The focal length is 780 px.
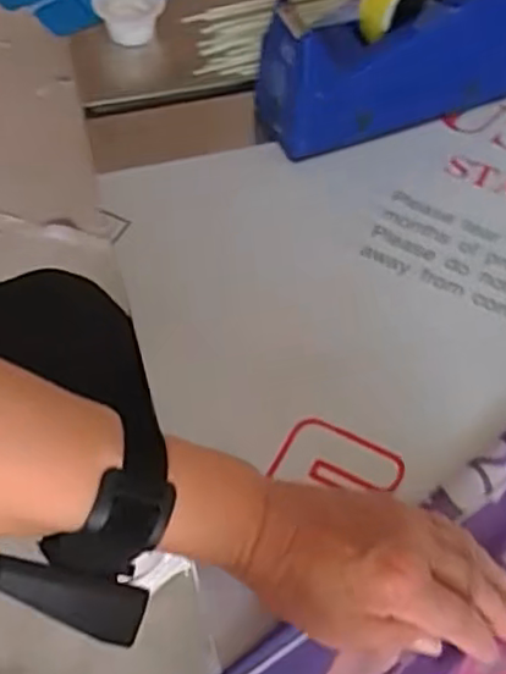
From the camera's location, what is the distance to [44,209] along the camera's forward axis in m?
1.096

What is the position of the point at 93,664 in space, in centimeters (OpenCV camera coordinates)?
(-16.6, 34.2, 80.0)

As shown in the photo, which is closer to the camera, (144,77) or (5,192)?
(144,77)

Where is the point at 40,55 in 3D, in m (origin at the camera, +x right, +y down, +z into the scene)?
(-0.349, -0.463, 1.287)

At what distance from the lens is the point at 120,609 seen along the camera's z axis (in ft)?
1.139

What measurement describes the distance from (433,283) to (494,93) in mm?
178

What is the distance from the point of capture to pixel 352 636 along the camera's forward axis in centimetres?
36.1

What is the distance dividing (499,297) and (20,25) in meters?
1.056

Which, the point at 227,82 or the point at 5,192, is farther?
the point at 5,192

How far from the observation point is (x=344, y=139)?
563mm

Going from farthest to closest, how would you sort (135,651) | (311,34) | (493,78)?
(135,651), (493,78), (311,34)

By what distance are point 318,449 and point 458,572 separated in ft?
0.363

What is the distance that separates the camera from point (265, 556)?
355 mm

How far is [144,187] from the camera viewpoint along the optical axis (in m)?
0.556

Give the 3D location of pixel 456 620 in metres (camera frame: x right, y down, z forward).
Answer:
(0.096, 0.134, 0.363)

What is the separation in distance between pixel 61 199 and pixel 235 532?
2.709 ft

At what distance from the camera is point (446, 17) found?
1.692 feet

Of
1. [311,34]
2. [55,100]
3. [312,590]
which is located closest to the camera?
[312,590]

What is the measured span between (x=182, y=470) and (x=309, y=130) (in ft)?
0.958

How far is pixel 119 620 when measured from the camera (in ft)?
1.142

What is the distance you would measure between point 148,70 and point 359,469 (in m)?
0.370

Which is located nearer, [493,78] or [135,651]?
[493,78]

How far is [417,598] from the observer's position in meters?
0.350
